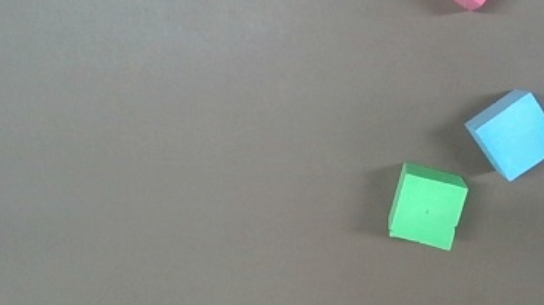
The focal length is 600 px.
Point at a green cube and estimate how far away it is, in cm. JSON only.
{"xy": [429, 204], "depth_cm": 55.5}
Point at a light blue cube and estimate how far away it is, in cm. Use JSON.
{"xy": [513, 131], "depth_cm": 54.7}
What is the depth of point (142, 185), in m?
0.620
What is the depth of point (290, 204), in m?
0.620
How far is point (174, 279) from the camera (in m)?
0.632
